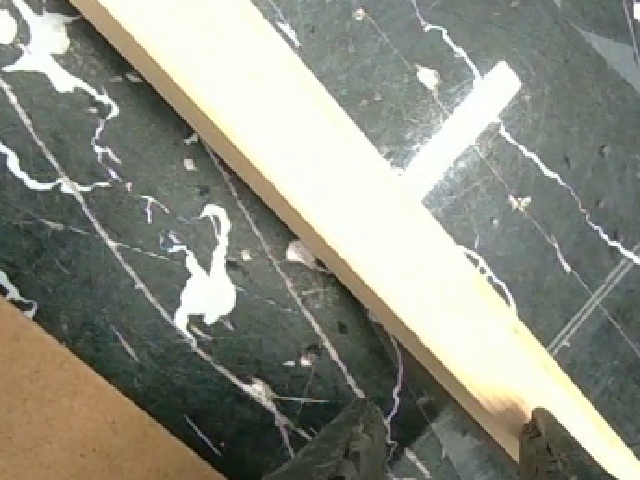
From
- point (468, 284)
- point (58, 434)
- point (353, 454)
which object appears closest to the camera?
point (353, 454)

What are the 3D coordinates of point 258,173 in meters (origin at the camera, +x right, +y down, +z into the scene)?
(-0.009, -0.011, 0.138)

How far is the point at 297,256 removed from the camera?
14.7 centimetres

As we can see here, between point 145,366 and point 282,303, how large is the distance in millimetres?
26

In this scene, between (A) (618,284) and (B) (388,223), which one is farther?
(A) (618,284)

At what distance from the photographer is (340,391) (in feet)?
0.503

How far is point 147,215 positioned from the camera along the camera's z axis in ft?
0.455

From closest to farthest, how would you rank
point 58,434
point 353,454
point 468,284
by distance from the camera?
point 353,454, point 58,434, point 468,284

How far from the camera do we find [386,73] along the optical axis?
0.149 meters

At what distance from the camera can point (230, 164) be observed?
14.0 centimetres

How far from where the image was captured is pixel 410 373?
157 mm

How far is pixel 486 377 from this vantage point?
0.157m

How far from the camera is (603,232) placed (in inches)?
6.64

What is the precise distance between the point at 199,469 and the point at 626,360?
0.320 feet

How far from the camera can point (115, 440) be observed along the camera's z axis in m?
0.137

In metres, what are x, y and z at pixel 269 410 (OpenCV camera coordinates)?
(-0.009, 0.032, 0.149)

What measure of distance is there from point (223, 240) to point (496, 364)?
6.0 cm

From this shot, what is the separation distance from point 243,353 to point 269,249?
19mm

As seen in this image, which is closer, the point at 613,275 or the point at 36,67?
the point at 36,67

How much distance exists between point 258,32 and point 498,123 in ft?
0.161

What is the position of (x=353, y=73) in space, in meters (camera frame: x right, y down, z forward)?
(0.007, -0.029, 0.146)

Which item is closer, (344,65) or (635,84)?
(344,65)

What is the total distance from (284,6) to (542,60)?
5.2 cm
